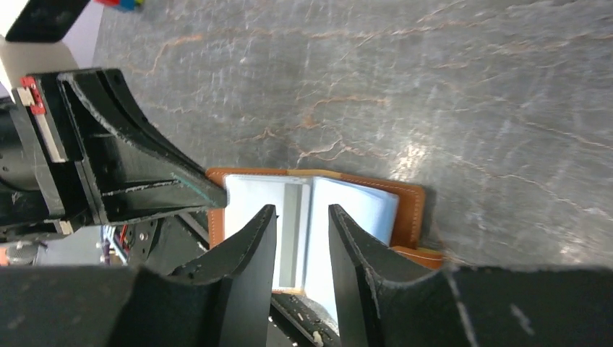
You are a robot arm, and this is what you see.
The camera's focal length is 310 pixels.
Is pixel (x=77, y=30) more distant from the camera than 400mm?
yes
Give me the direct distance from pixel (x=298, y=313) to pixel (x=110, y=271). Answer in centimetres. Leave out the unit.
27.4
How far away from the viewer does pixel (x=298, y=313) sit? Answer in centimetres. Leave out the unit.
28.2
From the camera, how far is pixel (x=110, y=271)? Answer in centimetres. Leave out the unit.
3.4
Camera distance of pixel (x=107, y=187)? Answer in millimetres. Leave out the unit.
207
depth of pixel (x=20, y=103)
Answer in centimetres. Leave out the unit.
16.9
